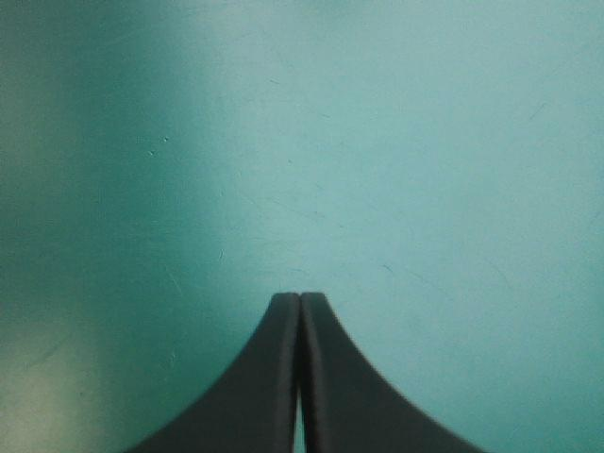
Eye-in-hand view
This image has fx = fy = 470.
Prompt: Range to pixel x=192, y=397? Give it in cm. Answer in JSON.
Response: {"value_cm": 28.6}

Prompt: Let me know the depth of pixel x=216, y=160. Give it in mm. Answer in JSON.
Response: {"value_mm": 328}

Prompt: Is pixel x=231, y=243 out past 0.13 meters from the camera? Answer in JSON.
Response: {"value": true}

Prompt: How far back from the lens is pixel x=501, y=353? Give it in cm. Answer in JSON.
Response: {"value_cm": 30.9}

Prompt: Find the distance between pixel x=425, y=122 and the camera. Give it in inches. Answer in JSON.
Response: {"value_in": 13.8}

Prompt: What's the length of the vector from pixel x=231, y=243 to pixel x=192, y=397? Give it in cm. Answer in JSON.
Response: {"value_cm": 9.8}

